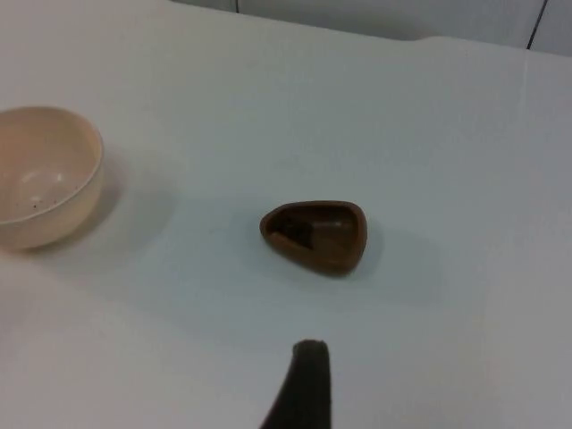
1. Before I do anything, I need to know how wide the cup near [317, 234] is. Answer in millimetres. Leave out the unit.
90
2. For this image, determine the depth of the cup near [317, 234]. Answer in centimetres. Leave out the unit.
49.6
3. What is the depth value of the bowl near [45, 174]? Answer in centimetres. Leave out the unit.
53.6
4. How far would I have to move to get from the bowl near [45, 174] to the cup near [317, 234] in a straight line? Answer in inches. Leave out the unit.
10.7
